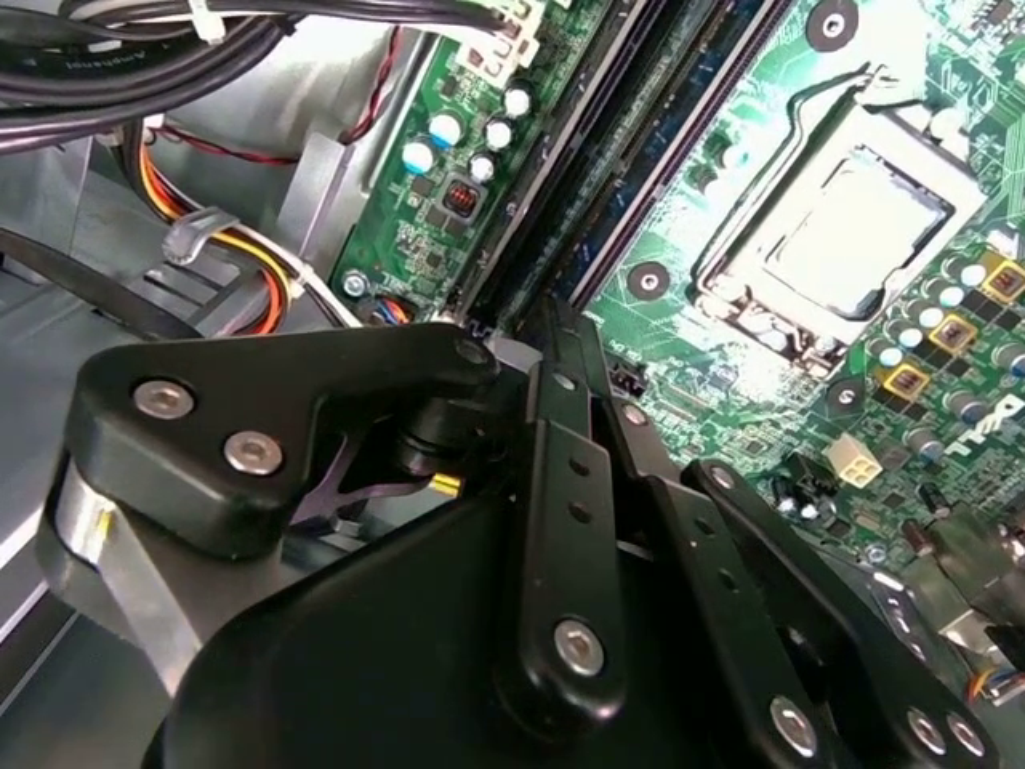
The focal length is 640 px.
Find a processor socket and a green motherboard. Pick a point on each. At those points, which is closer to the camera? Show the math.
Processor socket: at (859, 201), depth ≈ 16.4 cm
Green motherboard: at (724, 396), depth ≈ 20.1 cm
Depths: 16.4 < 20.1
Answer: processor socket
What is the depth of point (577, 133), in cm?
15.6
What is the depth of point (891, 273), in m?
0.17
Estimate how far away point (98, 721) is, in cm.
16.4
